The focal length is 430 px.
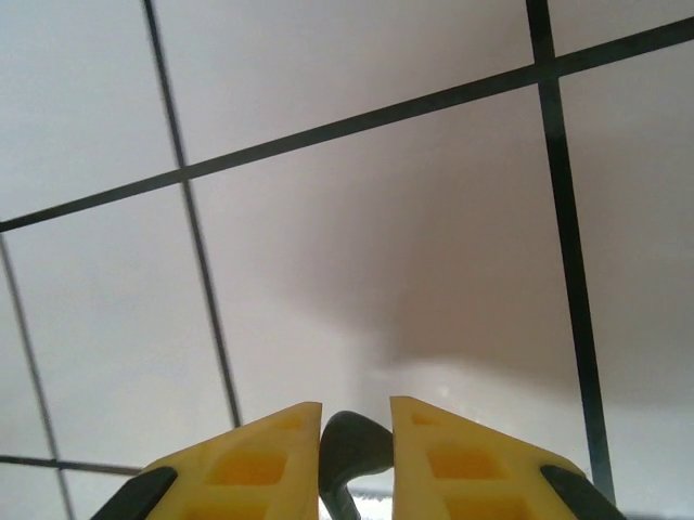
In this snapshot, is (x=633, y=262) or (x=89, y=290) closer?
(x=633, y=262)

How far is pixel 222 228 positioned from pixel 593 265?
9.6 cm

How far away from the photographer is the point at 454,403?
10.6 cm

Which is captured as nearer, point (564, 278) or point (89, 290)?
point (564, 278)

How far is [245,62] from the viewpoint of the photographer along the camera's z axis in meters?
0.114

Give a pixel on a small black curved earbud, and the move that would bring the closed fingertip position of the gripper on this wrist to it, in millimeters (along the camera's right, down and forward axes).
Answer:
[349,450], offset (-1, 7, 1)

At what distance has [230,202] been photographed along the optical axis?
0.123 meters

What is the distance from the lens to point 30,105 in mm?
150

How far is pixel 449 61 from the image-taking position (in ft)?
0.310

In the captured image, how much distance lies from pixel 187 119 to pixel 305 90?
0.129ft

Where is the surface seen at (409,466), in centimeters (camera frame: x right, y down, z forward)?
(0.9, 3.0, 6.3)

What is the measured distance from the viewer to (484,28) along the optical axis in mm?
91

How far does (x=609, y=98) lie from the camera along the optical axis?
0.084 meters

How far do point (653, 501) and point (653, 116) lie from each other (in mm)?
81

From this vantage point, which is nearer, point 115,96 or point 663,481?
point 663,481

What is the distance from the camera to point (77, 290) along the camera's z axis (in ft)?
0.510

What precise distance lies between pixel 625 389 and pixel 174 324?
0.126 m

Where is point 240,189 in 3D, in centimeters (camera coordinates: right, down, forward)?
(-3.0, -2.1, 12.1)
